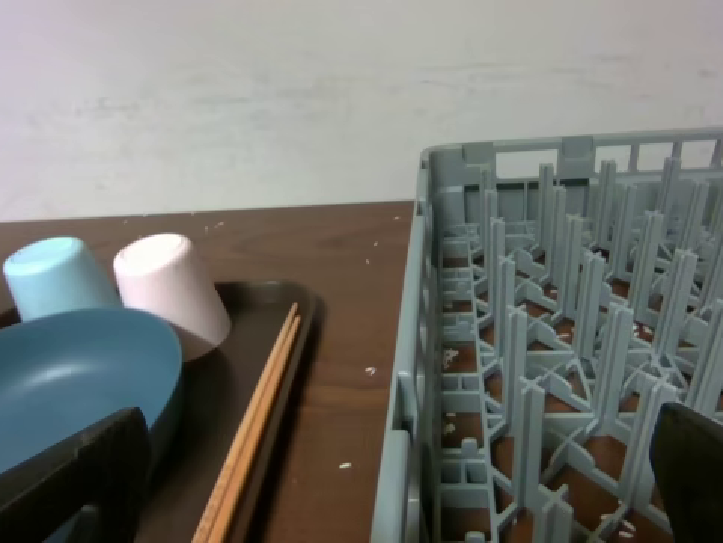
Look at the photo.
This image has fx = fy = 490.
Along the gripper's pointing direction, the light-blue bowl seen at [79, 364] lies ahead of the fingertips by 0.226 m.
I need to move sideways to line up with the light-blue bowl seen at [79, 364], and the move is 0.243 m left.
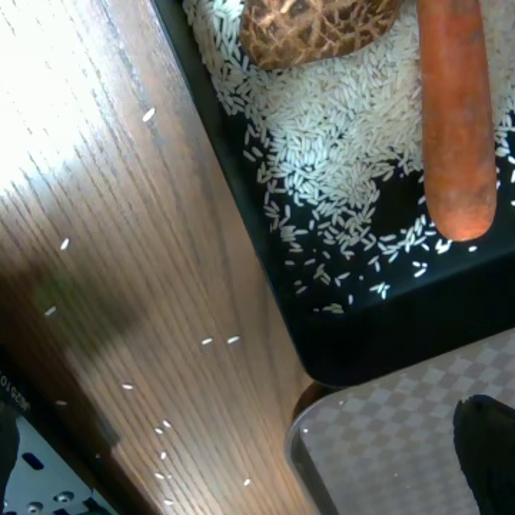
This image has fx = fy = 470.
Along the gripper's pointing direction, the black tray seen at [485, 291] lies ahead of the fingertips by 0.142 m.
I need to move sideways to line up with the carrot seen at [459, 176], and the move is 0.092 m right.
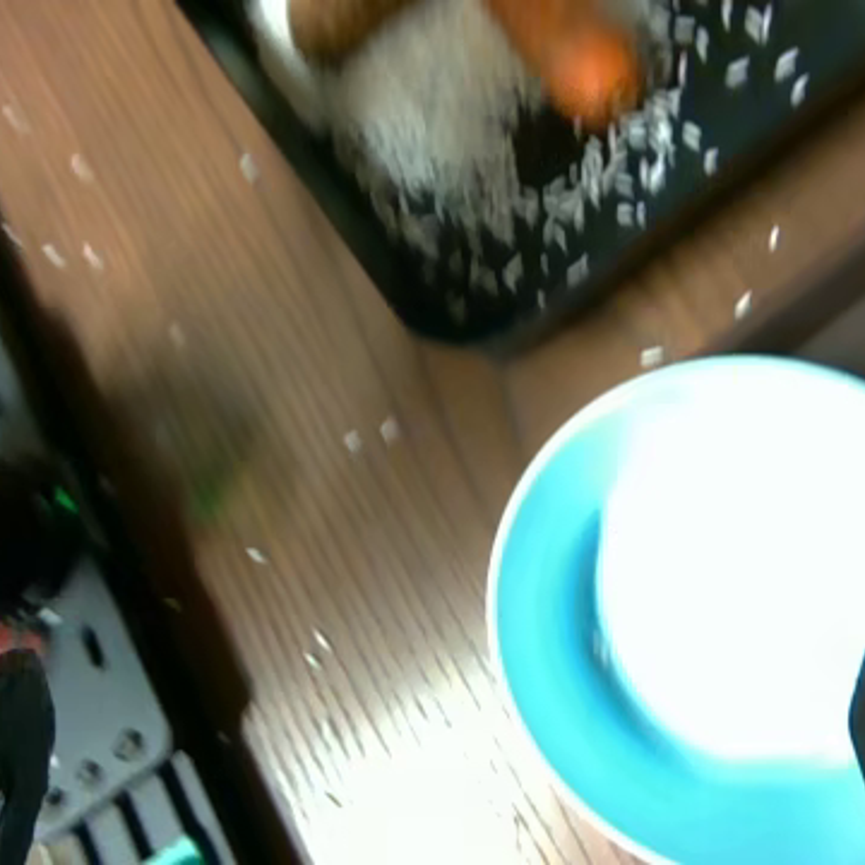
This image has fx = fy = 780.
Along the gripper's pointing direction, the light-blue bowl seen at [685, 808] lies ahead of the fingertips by 0.069 m.
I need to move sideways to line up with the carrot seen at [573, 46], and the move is 0.034 m right.
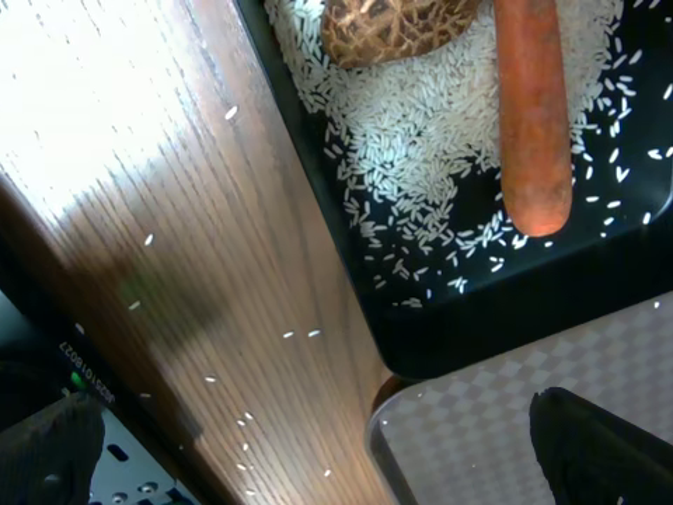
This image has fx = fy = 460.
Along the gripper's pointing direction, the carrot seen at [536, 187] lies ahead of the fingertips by 0.115 m.
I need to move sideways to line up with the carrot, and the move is 0.094 m right.
